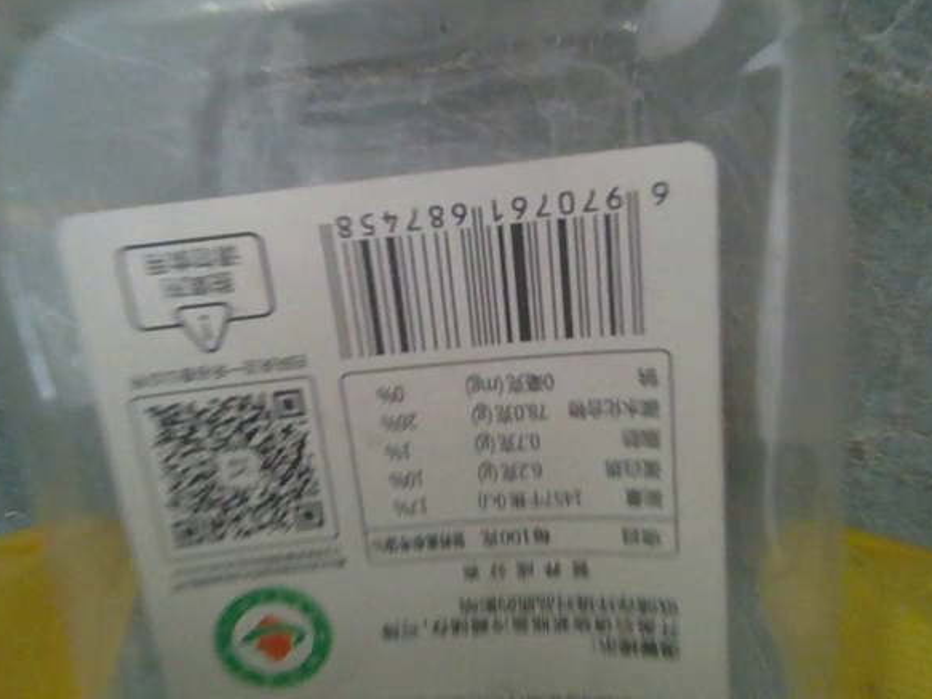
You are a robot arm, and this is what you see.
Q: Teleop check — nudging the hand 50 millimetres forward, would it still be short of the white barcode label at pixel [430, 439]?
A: no
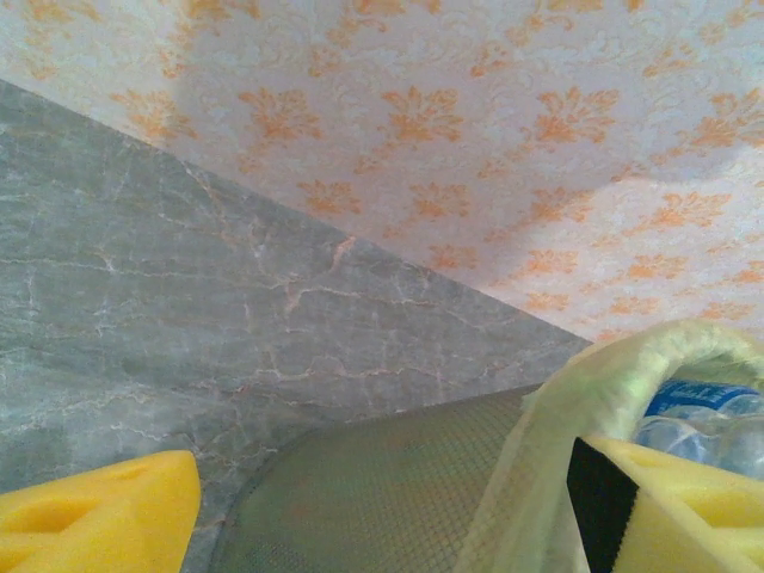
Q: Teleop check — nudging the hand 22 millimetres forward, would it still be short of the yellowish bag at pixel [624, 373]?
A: yes
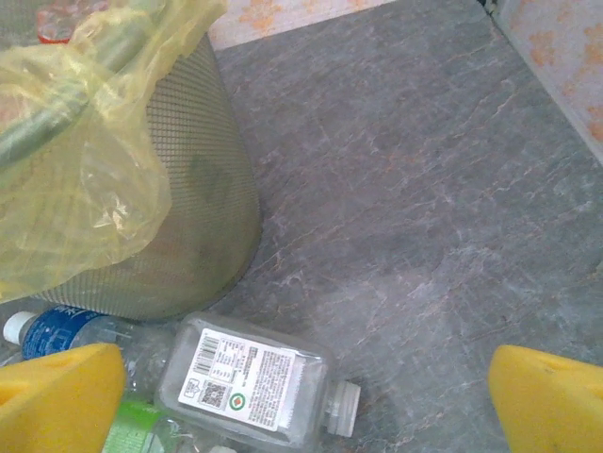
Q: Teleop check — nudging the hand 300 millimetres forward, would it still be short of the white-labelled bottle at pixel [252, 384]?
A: no
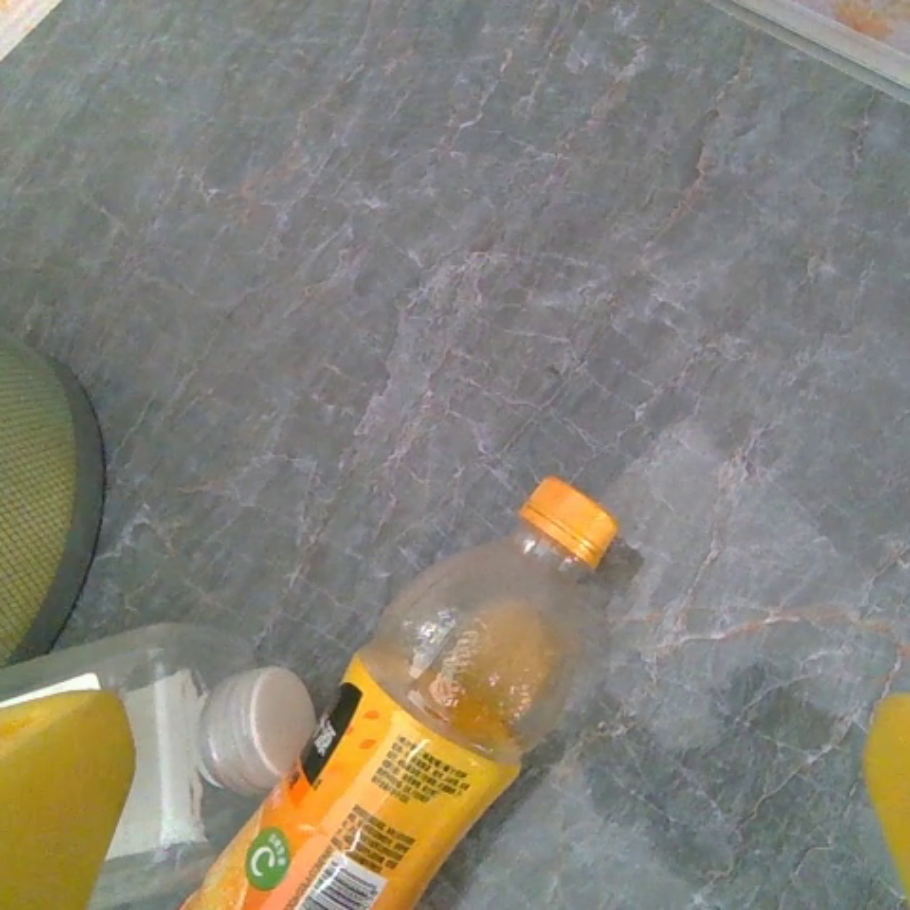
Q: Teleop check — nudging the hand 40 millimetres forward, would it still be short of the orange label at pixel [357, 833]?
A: yes
